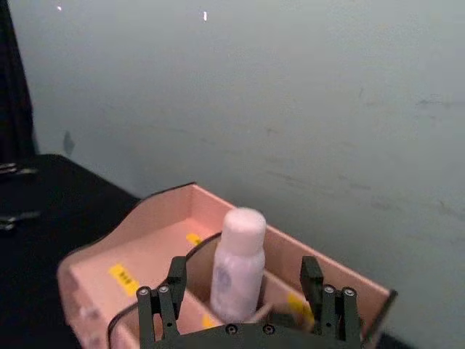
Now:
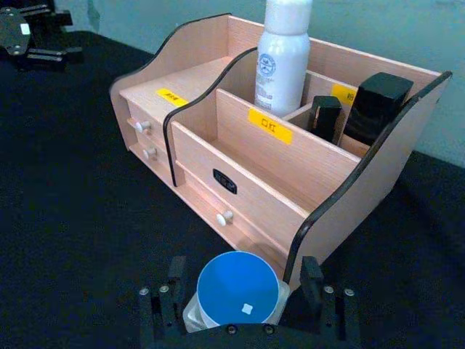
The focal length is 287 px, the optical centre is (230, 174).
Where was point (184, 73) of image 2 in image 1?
[143, 242]
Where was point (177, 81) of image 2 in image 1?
[134, 254]
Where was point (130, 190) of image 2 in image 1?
out of view
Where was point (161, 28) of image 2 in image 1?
[131, 168]
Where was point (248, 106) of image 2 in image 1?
[202, 312]
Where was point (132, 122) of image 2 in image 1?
[78, 297]
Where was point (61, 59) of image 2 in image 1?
[13, 226]
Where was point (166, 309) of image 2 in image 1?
on the gripper
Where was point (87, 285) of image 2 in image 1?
out of view
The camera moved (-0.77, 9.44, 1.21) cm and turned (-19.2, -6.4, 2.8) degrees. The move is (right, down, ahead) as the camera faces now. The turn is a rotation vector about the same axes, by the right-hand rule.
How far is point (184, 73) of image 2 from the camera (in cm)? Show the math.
Match in image 1: (143, 242)
Lens distortion: small
Without the rotation = (143, 242) rotated by (19.2, 6.4, -2.8) degrees = (180, 147)
Shift in y = 147 − 73 = 74 px
Pixels from centre = 147 − 174 = -27 px
Depth = (focal length × move down − pixels from centre × move ahead) / shift = (287 × 9.44 − (-27) × 1.21) / 74 = (2709.28 − (-32.67)) / 74 = 2741.95 / 74 = 37.1 cm
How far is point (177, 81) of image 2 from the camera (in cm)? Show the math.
Match in image 1: (134, 254)
Lens distortion: small
Without the rotation = (134, 254) rotated by (19.2, 6.4, -2.8) degrees = (173, 158)
Shift in y = 158 − 81 = 77 px
Pixels from centre = 158 − 174 = -16 px
Depth = (focal length × move down − pixels from centre × move ahead) / shift = (287 × 9.44 − (-16) × 1.21) / 77 = (2709.28 − (-19.36)) / 77 = 2728.64 / 77 = 35.4 cm
